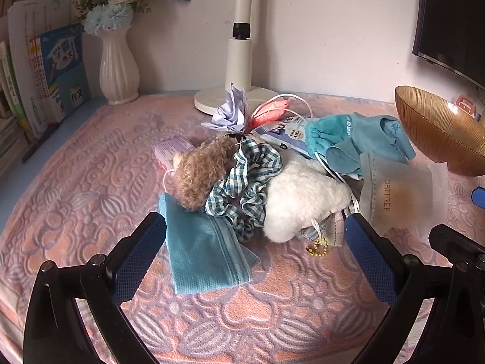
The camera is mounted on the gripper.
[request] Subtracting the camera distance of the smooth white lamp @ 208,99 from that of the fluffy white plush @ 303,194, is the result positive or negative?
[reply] Negative
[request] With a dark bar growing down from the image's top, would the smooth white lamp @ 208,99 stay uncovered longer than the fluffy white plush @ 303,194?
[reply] No
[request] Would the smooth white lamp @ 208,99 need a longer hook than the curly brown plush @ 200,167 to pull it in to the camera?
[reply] Yes
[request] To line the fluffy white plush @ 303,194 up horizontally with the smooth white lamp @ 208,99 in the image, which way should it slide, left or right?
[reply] Left
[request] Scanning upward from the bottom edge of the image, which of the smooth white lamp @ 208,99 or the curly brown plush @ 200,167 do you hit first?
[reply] The curly brown plush
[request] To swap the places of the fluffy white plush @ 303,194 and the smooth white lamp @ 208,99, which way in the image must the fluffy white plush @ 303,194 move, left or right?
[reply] Left
